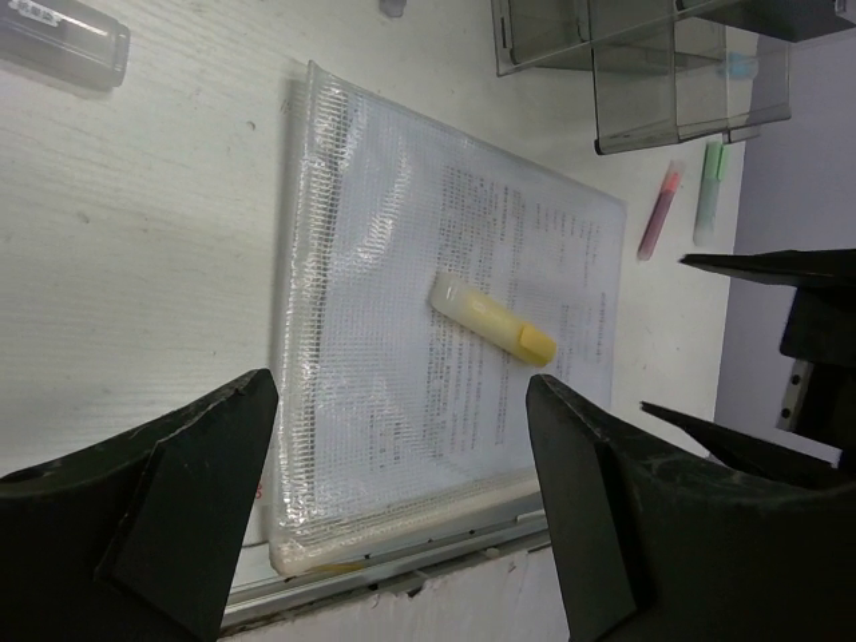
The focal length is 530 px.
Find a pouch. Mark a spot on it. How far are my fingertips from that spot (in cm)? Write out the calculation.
Where the fingertips would meet: at (399, 385), depth ≈ 14.9 cm
Pouch: at (389, 228), depth ≈ 28.2 cm
Forward = object depth − fingertip depth = 28.2 − 14.9 = 13.3 cm
Right of the fingertips ≈ -1.0 cm
Down from the fingertips ≈ -6.9 cm
Straight-line distance = √(forward² + right² + down²) = √(13.3² + (-1.0)² + (-6.9)²) = 15.0 cm
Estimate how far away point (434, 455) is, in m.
0.318
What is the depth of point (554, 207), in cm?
38.6
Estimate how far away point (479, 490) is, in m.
0.349
